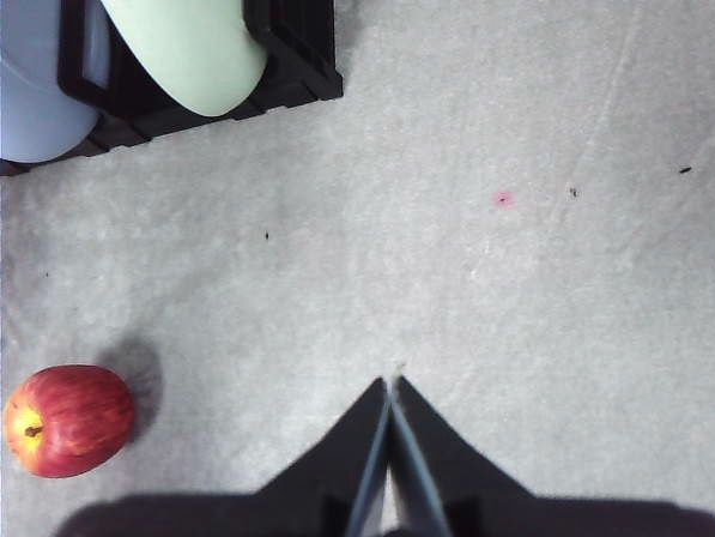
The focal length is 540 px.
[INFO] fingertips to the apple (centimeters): 29.2
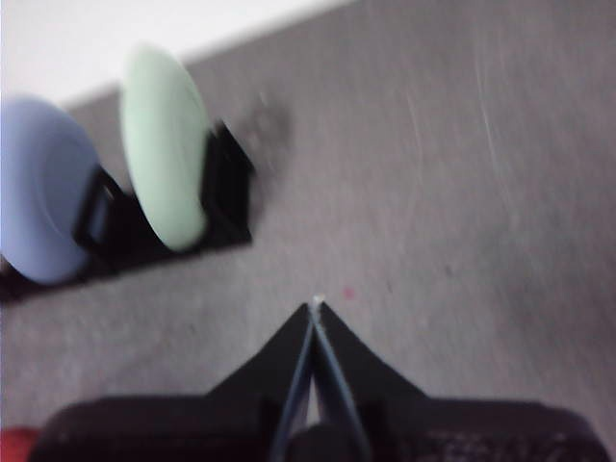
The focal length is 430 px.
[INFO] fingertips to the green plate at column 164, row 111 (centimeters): 27.8
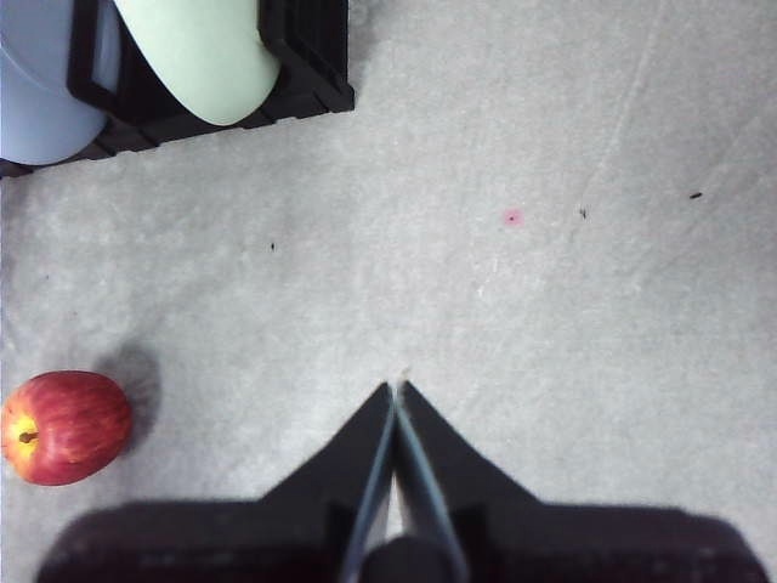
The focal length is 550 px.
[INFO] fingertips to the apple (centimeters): 29.3
